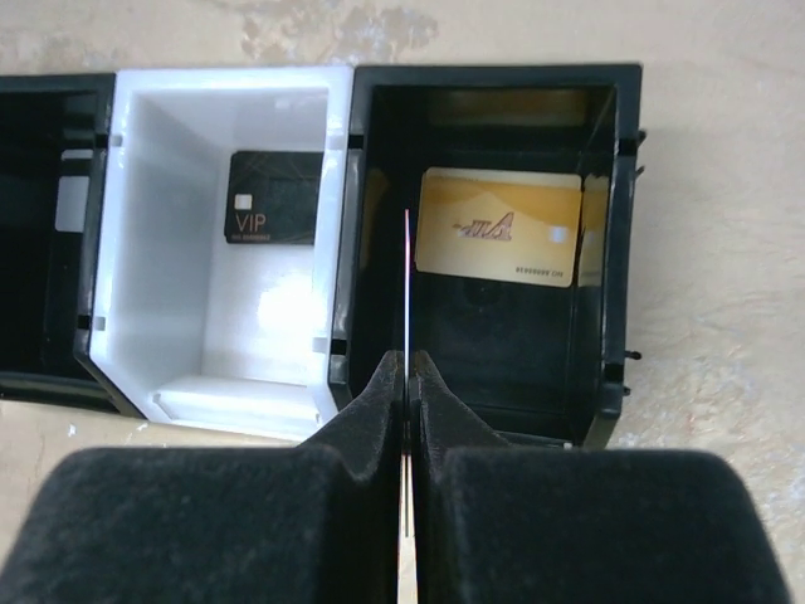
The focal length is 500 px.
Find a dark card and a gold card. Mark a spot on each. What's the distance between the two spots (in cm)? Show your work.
Dark card: at (273, 198), depth ≈ 29.9 cm
Gold card: at (497, 227), depth ≈ 27.6 cm
Gap across the image ≈ 13.3 cm
Depth gap = 29.9 - 27.6 = 2.3 cm
Straight-line distance = √(gap across the image² + depth gap²) = √(13.3² + 2.3²) = 13.5 cm
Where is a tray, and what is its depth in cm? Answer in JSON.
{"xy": [491, 76], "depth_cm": 20.8}
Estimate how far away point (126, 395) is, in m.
0.261
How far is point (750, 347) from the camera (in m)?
0.254
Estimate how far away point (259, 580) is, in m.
0.029
